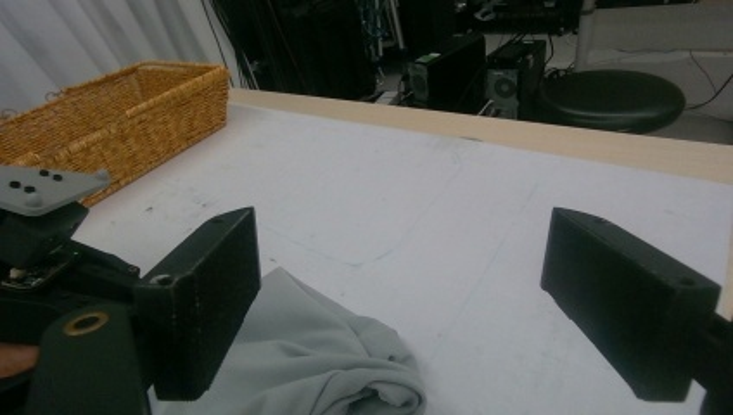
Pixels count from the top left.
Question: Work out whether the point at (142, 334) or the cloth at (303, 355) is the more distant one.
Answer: cloth at (303, 355)

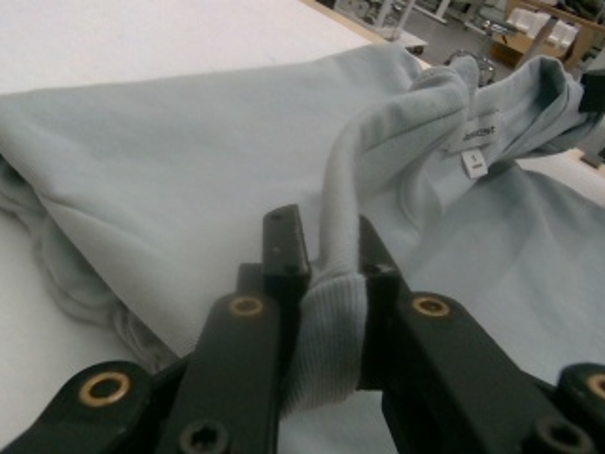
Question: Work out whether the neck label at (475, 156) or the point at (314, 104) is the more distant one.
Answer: point at (314, 104)

